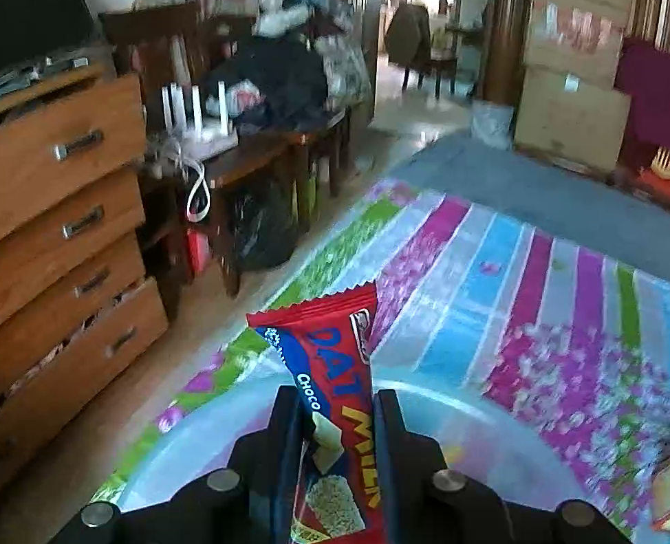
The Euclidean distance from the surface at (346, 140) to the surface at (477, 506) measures two hundred thirteen centimetres.
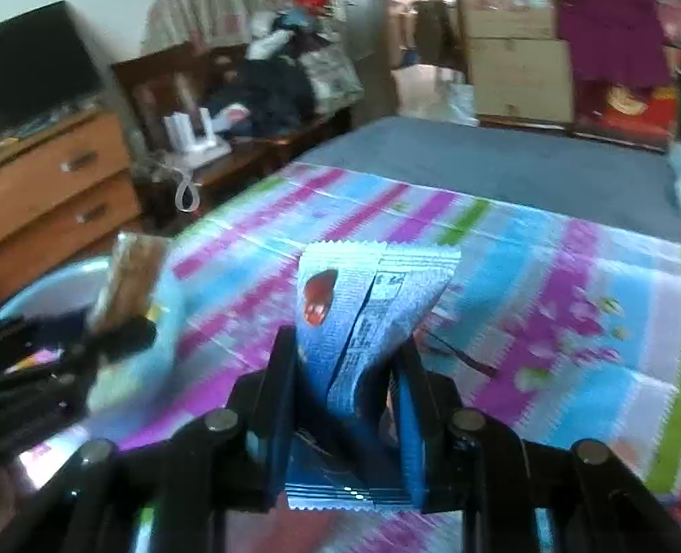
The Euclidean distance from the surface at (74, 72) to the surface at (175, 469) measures one hundred sixty-six centimetres.
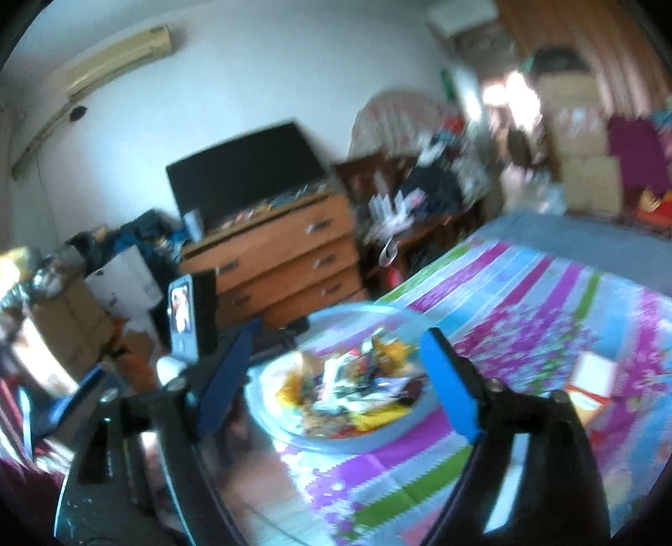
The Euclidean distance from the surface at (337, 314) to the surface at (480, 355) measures thirty-three centimetres.
